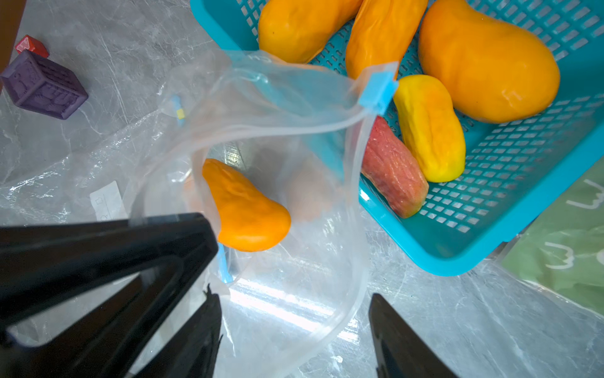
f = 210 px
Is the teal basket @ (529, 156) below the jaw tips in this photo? No.
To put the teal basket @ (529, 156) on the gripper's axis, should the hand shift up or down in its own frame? In the gripper's frame, the vertical direction toward the teal basket @ (529, 156) is up.
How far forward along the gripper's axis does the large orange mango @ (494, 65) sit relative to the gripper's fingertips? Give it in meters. The large orange mango @ (494, 65) is 0.172 meters ahead.
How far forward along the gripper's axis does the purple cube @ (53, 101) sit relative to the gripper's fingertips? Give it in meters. The purple cube @ (53, 101) is 0.260 meters ahead.
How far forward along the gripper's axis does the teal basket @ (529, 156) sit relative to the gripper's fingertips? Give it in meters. The teal basket @ (529, 156) is 0.120 meters ahead.
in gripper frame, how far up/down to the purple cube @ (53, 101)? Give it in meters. The TCP, moving up or down in the gripper's own frame to center on the purple cube @ (53, 101), needs to go 0.051 meters up.
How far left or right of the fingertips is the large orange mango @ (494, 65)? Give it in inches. About 7.6 inches right.
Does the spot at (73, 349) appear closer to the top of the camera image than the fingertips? No.
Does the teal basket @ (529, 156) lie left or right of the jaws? Right, as far as I can tell.
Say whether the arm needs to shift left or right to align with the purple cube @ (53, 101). Left!
